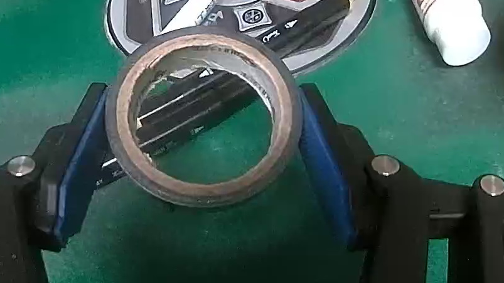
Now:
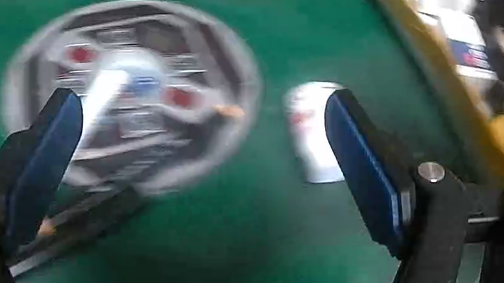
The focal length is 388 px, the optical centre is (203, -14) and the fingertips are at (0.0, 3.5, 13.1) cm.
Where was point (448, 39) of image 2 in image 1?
out of view
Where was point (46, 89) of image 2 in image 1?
out of view
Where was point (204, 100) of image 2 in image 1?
out of view
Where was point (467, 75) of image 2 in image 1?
out of view
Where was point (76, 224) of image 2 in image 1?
[174, 118]
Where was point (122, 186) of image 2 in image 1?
[229, 75]
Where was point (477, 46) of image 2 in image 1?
out of view
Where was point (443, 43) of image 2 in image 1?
out of view
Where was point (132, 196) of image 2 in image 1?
[239, 81]
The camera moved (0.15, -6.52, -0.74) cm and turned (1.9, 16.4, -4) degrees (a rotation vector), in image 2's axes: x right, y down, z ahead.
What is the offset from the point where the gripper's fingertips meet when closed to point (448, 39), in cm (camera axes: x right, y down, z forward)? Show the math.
Match in image 1: out of view, so can't triangulate
Depth by eye ≈ 25.7 cm
Right of the camera ≈ 19.1 cm
Down from the camera ≈ 4.2 cm
From the fingertips = (right, down, depth) − fingertips = (19.1, 4.2, 25.7) − (0.0, 3.5, 13.1) = (19.1, 0.7, 12.6) cm
Between the fingers? no
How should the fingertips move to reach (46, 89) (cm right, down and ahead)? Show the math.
Match in image 1: out of view, so can't triangulate
Depth by eye ≈ 26.2 cm
Right of the camera ≈ -11.6 cm
Down from the camera ≈ 7.6 cm
From the fingertips = (right, down, depth) − fingertips = (-11.6, 7.6, 26.2) − (0.0, 3.5, 13.1) = (-11.6, 4.1, 13.1) cm
Between the fingers? no
